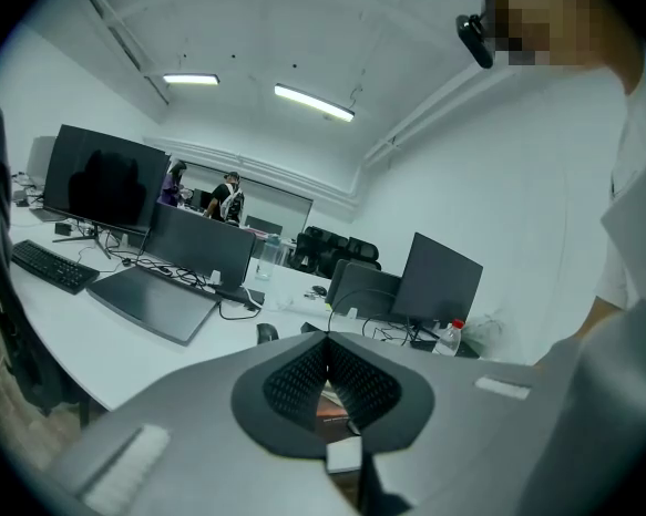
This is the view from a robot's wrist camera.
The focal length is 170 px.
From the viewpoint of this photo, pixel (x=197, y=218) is 57cm away.
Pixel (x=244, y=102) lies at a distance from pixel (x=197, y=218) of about 379cm.
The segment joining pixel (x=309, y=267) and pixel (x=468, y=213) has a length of 240cm.
